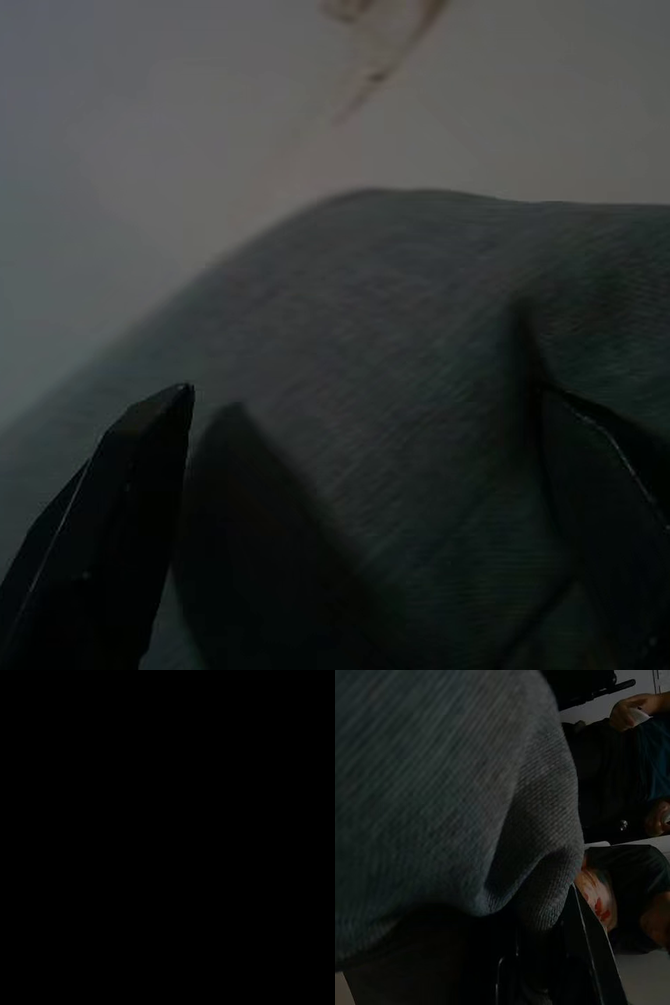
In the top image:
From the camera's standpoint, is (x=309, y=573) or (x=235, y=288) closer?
(x=309, y=573)

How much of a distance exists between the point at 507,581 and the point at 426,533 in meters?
0.015

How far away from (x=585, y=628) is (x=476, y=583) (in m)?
0.017

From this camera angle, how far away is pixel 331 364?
0.368ft

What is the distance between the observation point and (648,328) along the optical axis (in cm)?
9.8

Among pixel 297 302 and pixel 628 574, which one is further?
pixel 297 302

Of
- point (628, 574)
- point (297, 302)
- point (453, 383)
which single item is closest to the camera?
point (628, 574)

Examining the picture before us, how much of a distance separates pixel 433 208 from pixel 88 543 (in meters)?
0.099

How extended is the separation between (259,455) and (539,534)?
0.051m

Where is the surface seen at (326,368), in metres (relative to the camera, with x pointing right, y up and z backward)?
(-0.002, -0.007, -0.112)

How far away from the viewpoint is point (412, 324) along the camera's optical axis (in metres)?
0.108

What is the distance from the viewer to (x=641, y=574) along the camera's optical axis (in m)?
0.075

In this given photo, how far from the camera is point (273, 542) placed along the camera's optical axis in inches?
3.85

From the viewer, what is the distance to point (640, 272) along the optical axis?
101 millimetres

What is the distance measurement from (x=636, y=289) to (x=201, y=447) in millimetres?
87

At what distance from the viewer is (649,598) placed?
0.073 meters

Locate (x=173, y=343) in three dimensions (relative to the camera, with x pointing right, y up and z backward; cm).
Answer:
(-4.4, -0.2, -15.3)

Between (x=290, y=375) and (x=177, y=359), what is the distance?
43 mm

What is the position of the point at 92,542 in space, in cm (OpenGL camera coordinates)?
(-2.9, -2.5, -6.8)

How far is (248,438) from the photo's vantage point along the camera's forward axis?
0.365 ft

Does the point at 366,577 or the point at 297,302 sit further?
the point at 297,302

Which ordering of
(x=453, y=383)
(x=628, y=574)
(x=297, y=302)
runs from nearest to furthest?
(x=628, y=574) < (x=453, y=383) < (x=297, y=302)

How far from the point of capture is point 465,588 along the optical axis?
91mm
